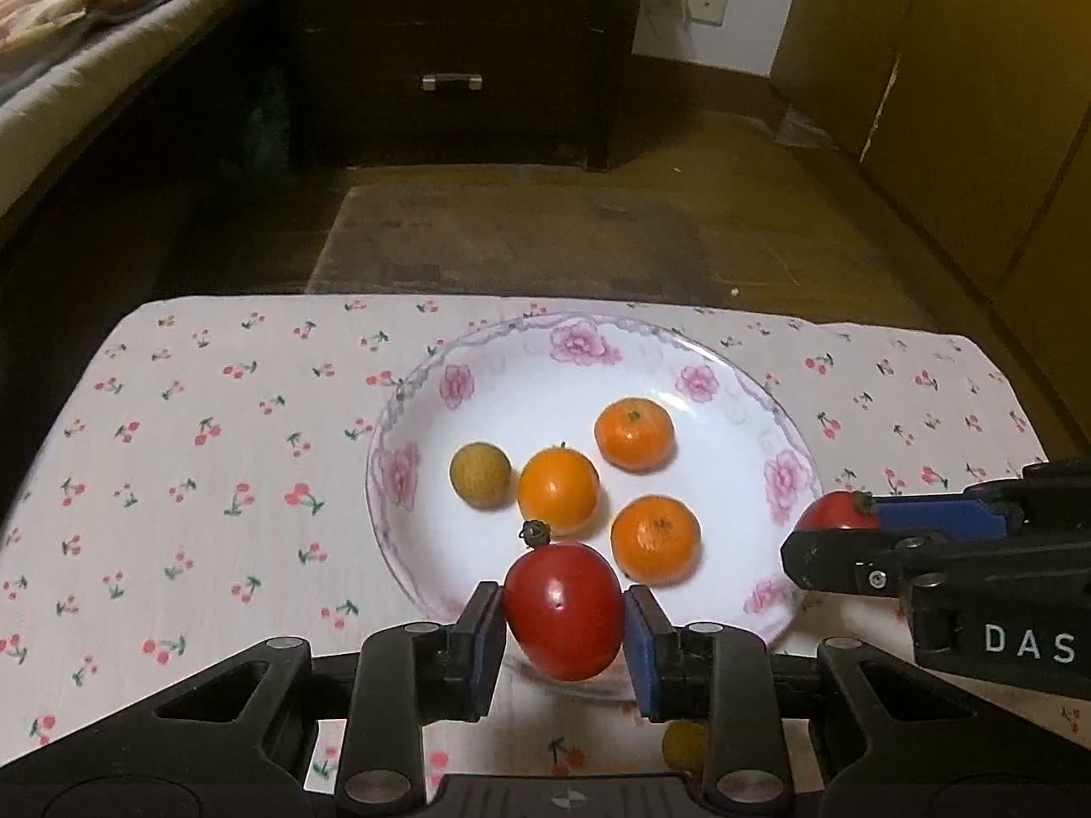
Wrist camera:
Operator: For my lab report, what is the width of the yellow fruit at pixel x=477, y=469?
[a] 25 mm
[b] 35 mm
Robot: [a] 25 mm
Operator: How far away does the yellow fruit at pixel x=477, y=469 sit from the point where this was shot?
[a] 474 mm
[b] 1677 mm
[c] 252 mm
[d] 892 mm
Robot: [c] 252 mm
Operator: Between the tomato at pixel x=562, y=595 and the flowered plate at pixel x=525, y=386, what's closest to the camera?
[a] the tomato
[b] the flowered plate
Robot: [a] the tomato
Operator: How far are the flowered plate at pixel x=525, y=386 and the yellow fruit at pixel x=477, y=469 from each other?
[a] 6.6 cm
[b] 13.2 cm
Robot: [a] 6.6 cm
